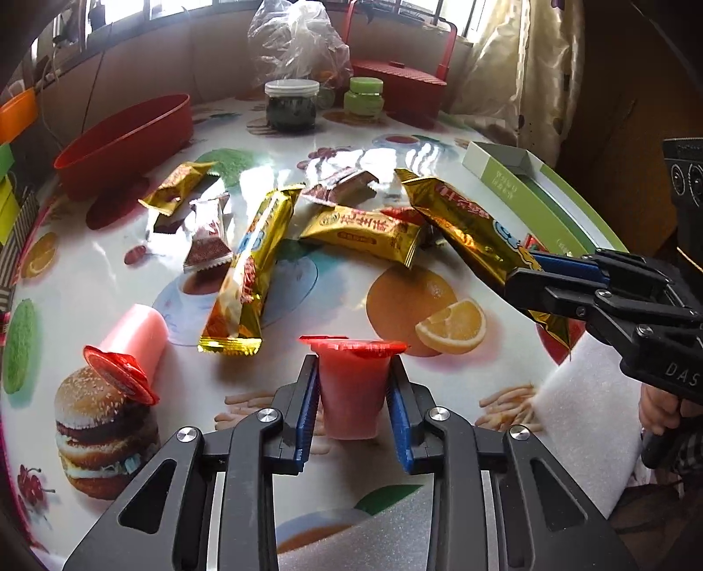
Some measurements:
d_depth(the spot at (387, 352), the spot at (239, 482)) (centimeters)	4.6
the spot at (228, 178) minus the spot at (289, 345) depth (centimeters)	7.8
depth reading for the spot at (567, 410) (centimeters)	12.9
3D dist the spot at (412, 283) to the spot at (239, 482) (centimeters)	15.1
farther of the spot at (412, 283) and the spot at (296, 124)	spot at (296, 124)
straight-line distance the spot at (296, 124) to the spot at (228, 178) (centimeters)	14.0
